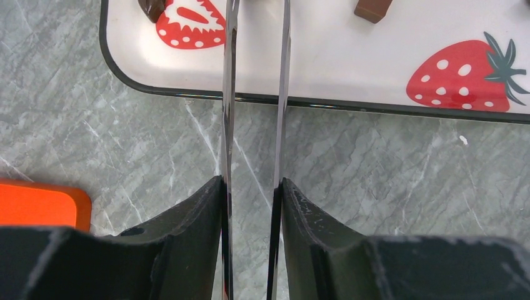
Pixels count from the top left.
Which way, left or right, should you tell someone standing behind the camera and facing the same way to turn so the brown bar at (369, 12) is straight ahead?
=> right
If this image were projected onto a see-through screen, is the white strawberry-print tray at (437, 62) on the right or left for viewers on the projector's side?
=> right
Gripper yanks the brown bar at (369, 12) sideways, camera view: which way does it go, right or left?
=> left
